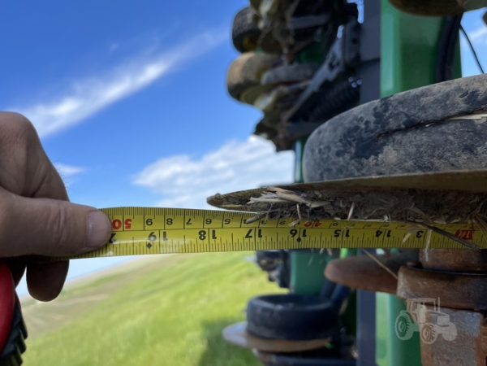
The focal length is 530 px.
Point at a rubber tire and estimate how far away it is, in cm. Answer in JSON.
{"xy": [290, 316], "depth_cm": 160.3}
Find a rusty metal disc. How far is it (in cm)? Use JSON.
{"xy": [267, 344], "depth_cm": 162.2}
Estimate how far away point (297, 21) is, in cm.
169.0
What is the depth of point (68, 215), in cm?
80.7
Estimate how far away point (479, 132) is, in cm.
70.9
